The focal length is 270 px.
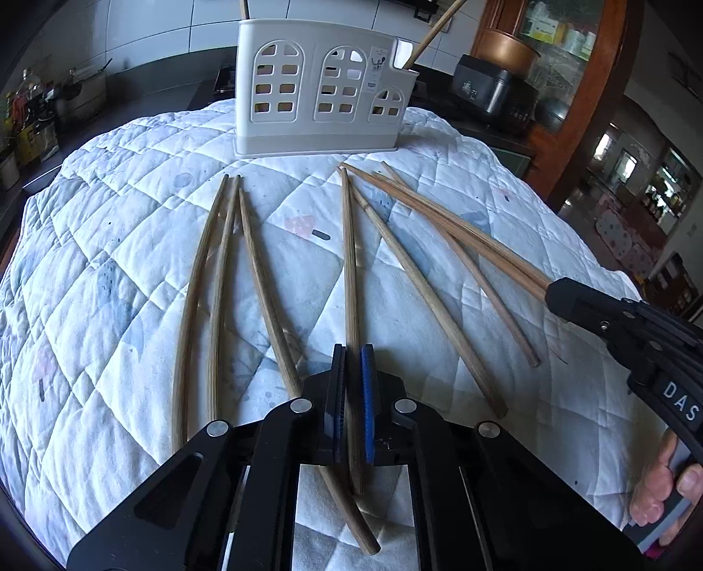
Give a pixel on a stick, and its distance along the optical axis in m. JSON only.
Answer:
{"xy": [350, 264], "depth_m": 0.163}

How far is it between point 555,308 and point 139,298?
23.0 centimetres

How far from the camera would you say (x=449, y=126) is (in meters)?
0.468

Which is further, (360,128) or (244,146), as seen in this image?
(360,128)

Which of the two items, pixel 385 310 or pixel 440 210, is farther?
pixel 440 210

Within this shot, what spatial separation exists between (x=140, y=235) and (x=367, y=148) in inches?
9.82

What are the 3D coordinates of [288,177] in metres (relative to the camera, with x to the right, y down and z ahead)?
(-0.058, -0.093, 0.220)

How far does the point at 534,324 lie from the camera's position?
0.170 meters

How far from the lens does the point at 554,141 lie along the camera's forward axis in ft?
2.324

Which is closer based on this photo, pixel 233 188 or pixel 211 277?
pixel 211 277

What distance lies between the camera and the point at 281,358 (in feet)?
0.389

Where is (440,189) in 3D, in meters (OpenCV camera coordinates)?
(0.090, -0.099, 0.262)

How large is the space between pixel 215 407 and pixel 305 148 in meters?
0.248

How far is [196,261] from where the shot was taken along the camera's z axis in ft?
0.456

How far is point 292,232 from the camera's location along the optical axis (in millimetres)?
177

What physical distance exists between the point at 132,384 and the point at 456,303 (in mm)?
193

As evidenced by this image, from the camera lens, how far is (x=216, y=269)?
0.142m

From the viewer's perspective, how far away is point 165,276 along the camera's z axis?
135 millimetres
